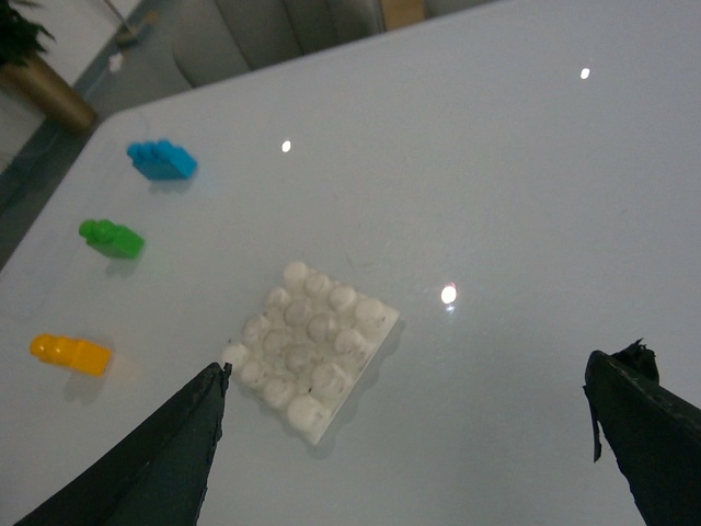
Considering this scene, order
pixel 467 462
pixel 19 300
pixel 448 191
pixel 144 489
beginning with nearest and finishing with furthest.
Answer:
pixel 144 489
pixel 467 462
pixel 448 191
pixel 19 300

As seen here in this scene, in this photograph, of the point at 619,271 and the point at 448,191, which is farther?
the point at 448,191

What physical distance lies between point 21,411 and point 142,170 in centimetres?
36.2

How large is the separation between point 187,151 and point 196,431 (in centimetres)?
68.9

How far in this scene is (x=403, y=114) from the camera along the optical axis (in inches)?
20.92

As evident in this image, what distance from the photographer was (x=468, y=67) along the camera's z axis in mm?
527

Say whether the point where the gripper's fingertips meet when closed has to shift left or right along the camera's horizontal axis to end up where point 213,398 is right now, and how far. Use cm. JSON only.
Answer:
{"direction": "left", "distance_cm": 3.8}

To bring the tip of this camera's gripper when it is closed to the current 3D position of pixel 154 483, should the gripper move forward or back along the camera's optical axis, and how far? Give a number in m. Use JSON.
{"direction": "back", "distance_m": 0.029}

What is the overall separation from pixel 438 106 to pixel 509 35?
12.9 cm

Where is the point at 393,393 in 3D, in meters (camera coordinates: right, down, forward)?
(0.034, 0.101, 0.351)

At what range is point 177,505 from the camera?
0.079m

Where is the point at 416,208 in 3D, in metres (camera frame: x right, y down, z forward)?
(0.067, -0.060, 0.444)

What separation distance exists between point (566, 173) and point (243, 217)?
1.208 feet

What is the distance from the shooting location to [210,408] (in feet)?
0.302

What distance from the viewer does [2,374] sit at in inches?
23.42

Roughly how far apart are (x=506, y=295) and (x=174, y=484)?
1.061 feet

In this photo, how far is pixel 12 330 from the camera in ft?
2.106

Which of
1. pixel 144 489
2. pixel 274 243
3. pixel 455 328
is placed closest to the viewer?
pixel 144 489

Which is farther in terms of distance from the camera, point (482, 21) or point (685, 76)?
point (482, 21)

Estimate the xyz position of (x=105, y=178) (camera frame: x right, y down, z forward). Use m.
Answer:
(-0.437, -0.161, 0.771)

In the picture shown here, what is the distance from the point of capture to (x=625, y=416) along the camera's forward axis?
0.086 meters

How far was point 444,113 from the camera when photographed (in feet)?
1.653

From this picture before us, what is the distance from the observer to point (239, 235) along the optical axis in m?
0.538

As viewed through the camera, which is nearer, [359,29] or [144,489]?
[144,489]

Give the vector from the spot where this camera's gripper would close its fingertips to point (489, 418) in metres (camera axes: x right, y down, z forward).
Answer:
(0.092, 0.086, 0.215)

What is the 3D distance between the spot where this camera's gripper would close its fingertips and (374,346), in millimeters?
270

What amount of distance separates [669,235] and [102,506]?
394 mm
